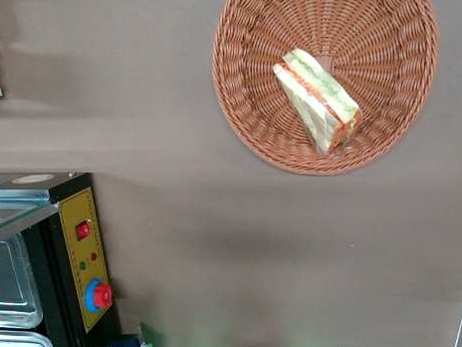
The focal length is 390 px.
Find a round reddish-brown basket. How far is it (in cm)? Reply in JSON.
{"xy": [371, 35], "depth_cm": 52.7}
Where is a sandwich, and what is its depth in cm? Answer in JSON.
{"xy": [330, 115], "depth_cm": 46.4}
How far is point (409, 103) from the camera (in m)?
0.521
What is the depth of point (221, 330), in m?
0.746
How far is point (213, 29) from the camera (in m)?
0.555
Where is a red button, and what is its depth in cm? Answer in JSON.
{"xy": [102, 295], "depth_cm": 65.8}
